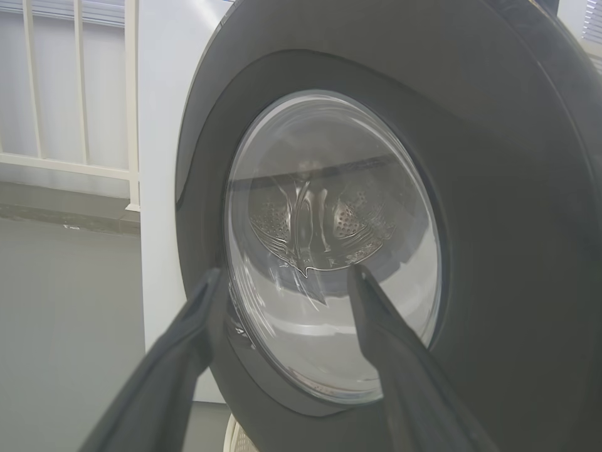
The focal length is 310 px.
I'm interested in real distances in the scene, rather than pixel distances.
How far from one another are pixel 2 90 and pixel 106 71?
454 mm

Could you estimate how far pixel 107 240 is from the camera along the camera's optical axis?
1253 mm

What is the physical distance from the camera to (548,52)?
0.12 metres

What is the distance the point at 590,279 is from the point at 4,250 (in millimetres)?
1505

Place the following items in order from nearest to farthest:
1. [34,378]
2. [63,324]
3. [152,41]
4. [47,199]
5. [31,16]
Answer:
[152,41] < [34,378] < [63,324] < [31,16] < [47,199]

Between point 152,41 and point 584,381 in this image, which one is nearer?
point 584,381

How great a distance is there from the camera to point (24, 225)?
4.108 ft

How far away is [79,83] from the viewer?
122.9 centimetres

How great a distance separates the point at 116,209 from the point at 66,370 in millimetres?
875

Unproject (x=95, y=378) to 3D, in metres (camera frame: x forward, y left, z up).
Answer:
(0.647, 0.451, -0.336)

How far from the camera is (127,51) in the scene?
3.810 feet

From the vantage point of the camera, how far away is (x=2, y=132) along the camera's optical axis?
128.5 centimetres

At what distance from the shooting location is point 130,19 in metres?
1.11

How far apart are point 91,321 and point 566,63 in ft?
3.33

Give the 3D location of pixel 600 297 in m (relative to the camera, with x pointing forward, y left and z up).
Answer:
(0.120, -0.119, -0.028)

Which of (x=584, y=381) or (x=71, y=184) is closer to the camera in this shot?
(x=584, y=381)

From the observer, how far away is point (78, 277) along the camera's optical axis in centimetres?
98.7

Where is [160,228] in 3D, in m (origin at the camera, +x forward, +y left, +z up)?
(0.483, 0.220, -0.005)

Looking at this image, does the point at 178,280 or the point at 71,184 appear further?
the point at 71,184

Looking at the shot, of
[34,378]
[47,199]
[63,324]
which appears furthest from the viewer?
[47,199]

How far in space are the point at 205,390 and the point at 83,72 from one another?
4.308 ft

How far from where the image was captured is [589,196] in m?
0.12

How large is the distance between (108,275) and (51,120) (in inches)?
30.49
